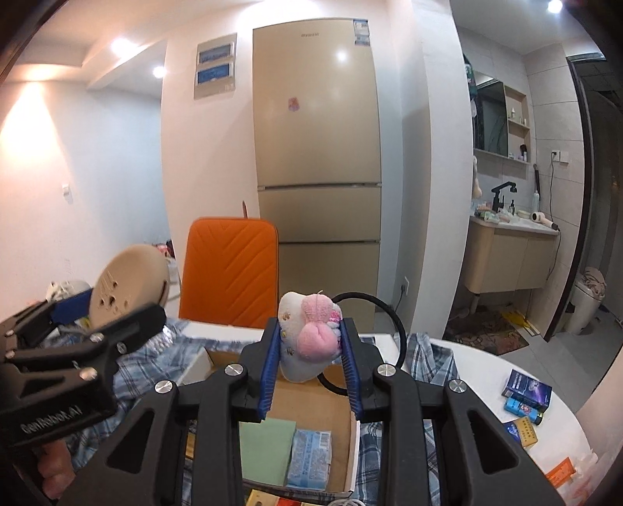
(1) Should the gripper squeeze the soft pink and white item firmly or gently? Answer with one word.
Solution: Gently
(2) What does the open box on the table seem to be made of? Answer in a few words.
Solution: Brown cardboard
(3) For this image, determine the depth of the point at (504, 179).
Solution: 122.9 cm
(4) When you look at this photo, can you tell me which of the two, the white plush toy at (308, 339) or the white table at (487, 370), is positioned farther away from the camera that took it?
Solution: the white table
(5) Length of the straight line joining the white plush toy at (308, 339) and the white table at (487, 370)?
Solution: 39.9 cm
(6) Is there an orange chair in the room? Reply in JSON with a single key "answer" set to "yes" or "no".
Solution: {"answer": "yes"}
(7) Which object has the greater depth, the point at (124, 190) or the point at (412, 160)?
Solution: the point at (124, 190)
